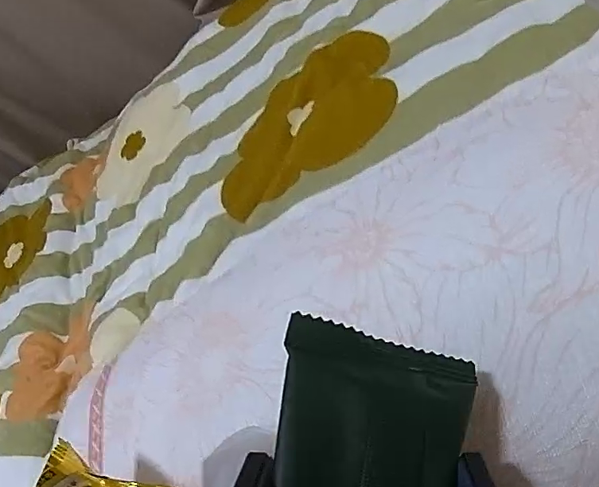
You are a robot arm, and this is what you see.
At what distance from the camera does the spot at pixel column 100, row 429 appear in cm? A rough figure will do. Write numbers in words. Answer: Twenty-seven centimetres.
The spot at pixel column 549, row 38 vs the spot at pixel column 292, row 169: is the first one nearer the camera? Yes or no? Answer: Yes.
I'd like the distance from the camera to the spot at pixel column 342, row 476. Use cm. A rough figure will do. Write numbers in words. Answer: Ten centimetres.
Which is closer to where the photo was taken from, the spot at pixel column 40, row 368 or the spot at pixel column 308, row 457? Answer: The spot at pixel column 308, row 457.
The spot at pixel column 111, row 36 is how far from the camera in cm? A rough figure will do. Write numbers in words. Answer: One hundred twenty centimetres.
How distant is the spot at pixel column 549, row 38 from the spot at pixel column 40, row 368 in cm? A rough figure will do. Write numbers in words. Answer: Eighty-eight centimetres.
